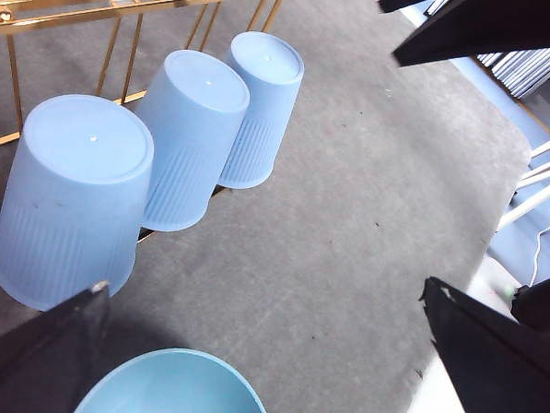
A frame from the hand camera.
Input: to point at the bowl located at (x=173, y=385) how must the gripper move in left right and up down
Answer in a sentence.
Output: To aim the arm at the bowl located at (x=173, y=385), jog it 6.3 centimetres left and 14.5 centimetres down.
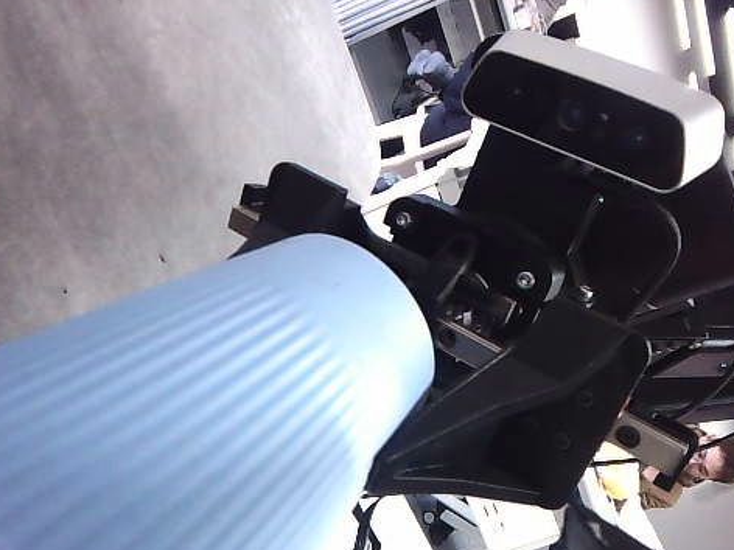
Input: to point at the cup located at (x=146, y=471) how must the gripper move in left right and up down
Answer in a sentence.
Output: To aim the arm at the cup located at (x=146, y=471), jog it 2.5 centimetres left and 2.8 centimetres up.
